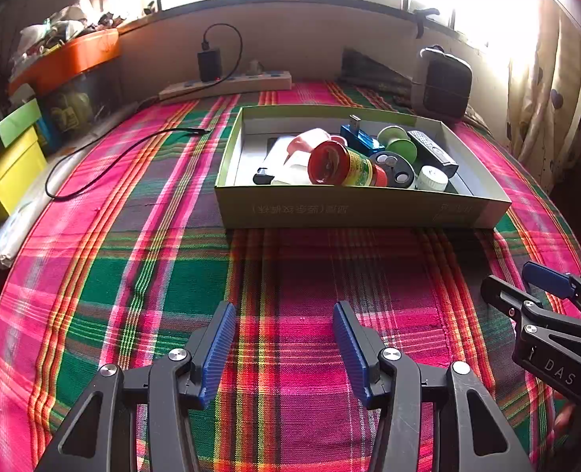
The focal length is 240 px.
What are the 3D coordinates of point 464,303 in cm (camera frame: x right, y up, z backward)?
(11.5, -4.3, -12.6)

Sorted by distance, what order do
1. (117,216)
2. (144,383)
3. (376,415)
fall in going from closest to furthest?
(144,383) < (376,415) < (117,216)

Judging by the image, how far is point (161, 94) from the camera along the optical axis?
1.185ft

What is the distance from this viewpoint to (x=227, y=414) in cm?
8.8

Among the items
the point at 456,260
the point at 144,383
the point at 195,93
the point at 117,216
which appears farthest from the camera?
the point at 195,93

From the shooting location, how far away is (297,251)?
15.1cm

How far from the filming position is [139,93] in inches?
17.23

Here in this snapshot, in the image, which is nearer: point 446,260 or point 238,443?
point 238,443

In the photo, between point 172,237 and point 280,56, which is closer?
point 172,237

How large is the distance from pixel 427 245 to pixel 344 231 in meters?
0.064

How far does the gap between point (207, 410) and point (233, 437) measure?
0.018 meters

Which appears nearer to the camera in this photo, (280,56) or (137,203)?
(137,203)

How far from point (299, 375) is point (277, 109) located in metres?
0.239

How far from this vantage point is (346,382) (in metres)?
0.100

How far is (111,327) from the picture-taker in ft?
0.363

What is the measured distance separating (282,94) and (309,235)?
1.058 ft

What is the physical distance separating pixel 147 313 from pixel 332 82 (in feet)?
1.753

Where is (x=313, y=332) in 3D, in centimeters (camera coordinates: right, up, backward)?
(1.2, -4.9, -11.8)

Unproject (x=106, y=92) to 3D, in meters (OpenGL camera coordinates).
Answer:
(-0.407, 0.330, -0.359)

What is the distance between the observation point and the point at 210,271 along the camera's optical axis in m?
0.141

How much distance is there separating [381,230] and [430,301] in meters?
0.060

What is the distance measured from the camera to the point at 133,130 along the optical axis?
0.987ft

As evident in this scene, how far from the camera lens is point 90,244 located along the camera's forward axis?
0.497 feet
